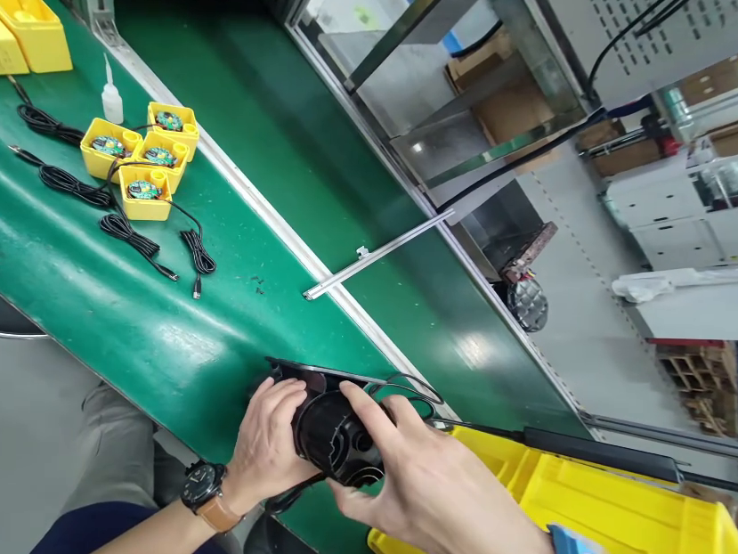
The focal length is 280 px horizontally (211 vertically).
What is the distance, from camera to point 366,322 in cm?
59.6

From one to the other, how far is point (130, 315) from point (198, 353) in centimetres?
12.2

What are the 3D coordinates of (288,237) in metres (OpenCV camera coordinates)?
(-0.148, -0.098, 0.513)

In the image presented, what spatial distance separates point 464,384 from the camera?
31.17 inches

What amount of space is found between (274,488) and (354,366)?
31.9 centimetres

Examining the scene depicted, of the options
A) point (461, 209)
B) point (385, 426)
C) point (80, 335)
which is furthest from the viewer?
point (461, 209)

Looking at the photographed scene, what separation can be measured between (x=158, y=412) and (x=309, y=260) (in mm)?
407

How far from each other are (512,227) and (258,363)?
1390mm

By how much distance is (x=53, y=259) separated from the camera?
0.830ft

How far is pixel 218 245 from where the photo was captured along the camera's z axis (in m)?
0.413

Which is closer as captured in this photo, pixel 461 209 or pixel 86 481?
pixel 86 481

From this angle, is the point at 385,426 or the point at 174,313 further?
the point at 174,313

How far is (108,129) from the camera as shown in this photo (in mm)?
281

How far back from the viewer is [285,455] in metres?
0.242

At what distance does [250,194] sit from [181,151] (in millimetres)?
148

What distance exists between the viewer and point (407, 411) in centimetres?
25.3

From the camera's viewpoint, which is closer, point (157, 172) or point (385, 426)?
point (385, 426)

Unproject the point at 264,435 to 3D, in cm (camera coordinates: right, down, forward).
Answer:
(-9.8, 20.8, 24.4)

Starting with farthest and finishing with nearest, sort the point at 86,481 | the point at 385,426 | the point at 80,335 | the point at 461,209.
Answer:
the point at 461,209
the point at 86,481
the point at 80,335
the point at 385,426

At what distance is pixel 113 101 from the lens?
0.322 meters

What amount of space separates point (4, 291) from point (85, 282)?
0.084m

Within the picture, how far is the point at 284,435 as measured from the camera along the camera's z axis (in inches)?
9.52

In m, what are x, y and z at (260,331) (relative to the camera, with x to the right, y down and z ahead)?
(-0.175, 0.119, 0.428)
